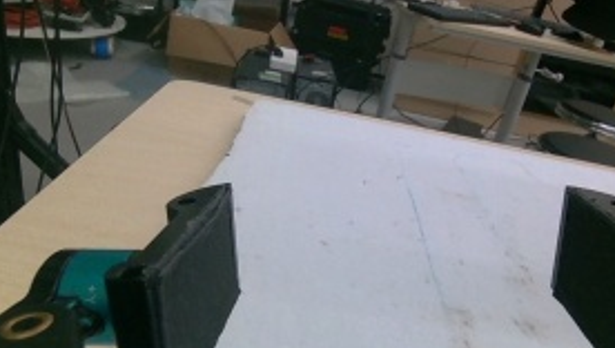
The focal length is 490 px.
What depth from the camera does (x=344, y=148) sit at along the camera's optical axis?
39.9 centimetres

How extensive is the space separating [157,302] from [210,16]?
268.4 cm

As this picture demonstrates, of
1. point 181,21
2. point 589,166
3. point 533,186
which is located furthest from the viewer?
point 181,21

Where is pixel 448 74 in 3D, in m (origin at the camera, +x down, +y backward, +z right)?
(-0.413, -1.989, 0.593)

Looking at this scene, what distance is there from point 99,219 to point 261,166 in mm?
110

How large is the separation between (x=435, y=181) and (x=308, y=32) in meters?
2.552

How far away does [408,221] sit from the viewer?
12.11 inches

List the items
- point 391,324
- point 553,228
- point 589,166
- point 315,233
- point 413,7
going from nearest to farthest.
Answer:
1. point 391,324
2. point 315,233
3. point 553,228
4. point 589,166
5. point 413,7

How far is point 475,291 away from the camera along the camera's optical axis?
25.2 cm

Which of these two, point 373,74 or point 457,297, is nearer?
point 457,297

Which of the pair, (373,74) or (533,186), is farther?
(373,74)

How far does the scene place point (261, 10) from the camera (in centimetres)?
287.7

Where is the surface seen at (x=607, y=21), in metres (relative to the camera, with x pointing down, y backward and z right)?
(-0.521, -1.574, 1.021)

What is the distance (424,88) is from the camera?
2.004 m

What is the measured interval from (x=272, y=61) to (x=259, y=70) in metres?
0.084

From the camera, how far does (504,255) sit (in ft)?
0.950

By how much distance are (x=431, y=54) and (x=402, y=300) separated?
2538 mm

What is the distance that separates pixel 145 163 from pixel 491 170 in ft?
0.924

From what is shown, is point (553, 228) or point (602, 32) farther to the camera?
point (602, 32)

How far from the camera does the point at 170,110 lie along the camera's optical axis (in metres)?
0.447

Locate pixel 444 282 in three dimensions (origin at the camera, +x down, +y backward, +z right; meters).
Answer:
(0.059, -0.255, 0.075)

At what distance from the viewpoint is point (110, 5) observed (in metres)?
2.869

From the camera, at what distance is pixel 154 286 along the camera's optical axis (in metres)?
0.069
